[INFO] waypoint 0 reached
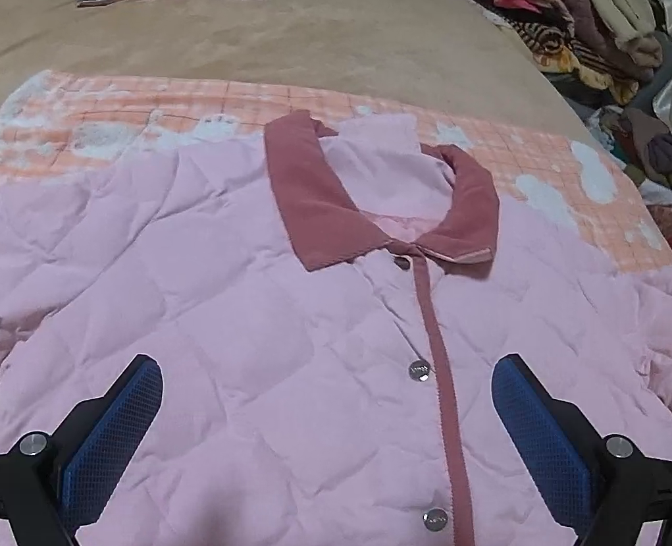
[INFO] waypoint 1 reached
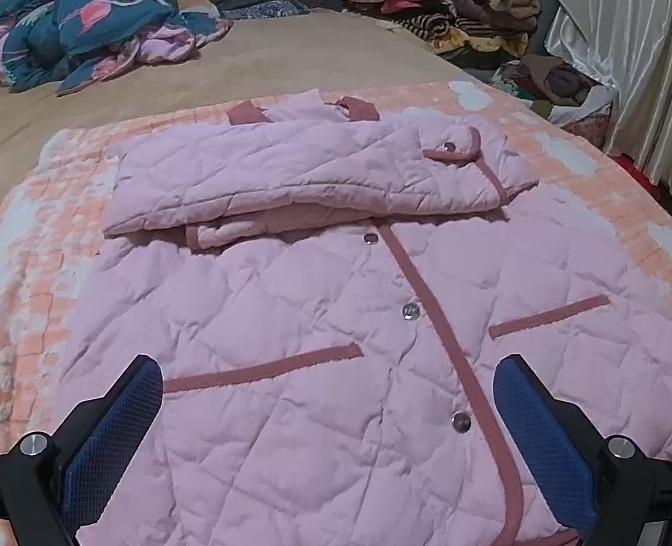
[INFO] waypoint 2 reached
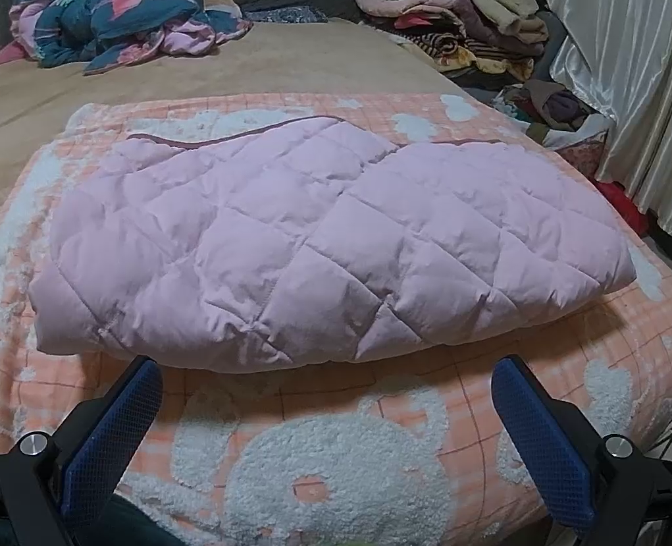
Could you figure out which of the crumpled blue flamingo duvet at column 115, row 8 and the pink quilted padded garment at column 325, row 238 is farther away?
crumpled blue flamingo duvet
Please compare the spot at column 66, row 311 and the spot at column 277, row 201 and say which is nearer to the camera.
spot at column 66, row 311
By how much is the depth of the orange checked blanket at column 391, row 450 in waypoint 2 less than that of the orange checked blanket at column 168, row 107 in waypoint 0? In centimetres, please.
11.5
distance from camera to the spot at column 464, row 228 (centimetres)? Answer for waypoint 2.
33.6
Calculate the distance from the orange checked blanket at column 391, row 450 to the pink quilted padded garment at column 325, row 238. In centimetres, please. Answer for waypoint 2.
17.8
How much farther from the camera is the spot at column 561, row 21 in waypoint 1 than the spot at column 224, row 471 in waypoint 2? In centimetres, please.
121.3
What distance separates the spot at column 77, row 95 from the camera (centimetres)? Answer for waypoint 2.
82.4
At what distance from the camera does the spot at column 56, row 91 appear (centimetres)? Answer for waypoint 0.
40.0
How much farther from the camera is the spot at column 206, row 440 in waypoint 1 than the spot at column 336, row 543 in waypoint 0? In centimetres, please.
4.8
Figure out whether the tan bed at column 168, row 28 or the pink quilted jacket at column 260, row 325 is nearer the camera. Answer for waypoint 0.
pink quilted jacket
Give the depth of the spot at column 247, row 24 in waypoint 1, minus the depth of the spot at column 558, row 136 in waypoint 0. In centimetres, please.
84.0
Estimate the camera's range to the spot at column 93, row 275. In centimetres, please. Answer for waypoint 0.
24.3
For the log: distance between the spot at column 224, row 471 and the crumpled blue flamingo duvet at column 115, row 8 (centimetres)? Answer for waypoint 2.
136.7
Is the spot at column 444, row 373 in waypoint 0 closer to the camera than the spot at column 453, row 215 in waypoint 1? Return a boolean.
true
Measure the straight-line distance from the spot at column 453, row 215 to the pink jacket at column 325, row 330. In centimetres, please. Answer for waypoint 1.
20.6
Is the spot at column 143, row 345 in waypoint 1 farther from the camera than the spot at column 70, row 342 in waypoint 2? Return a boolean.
true
